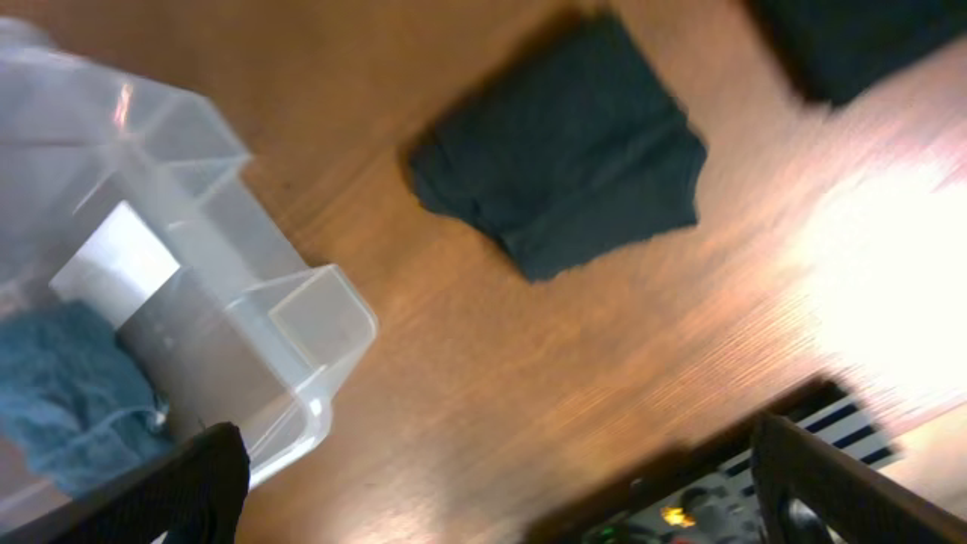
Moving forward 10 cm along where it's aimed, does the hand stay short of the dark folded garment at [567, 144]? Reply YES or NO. YES.
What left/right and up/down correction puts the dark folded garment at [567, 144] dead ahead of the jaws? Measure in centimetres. 5.4 cm to the right / 1.5 cm up.
